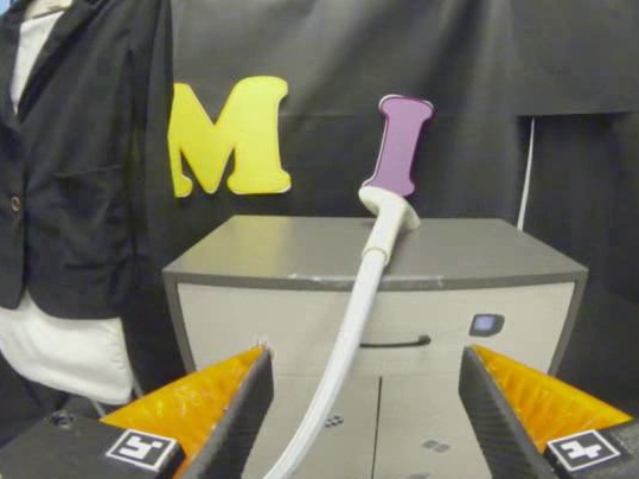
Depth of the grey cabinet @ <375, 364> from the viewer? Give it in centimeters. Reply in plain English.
From the lens, the grey cabinet @ <375, 364> is about 45.9 centimeters away.
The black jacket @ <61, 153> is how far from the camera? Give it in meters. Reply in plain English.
In this image, the depth of the black jacket @ <61, 153> is roughly 0.450 meters.
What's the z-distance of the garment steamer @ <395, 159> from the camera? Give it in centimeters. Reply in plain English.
The garment steamer @ <395, 159> has a depth from the camera of 90.2 centimeters.
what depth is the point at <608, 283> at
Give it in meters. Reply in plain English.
From the lens, the point at <608, 283> is about 0.616 meters away.
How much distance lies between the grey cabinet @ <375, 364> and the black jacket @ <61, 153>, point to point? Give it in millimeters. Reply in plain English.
The distance separating the grey cabinet @ <375, 364> and the black jacket @ <61, 153> is roughly 550 millimeters.
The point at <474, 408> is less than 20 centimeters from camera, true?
Yes
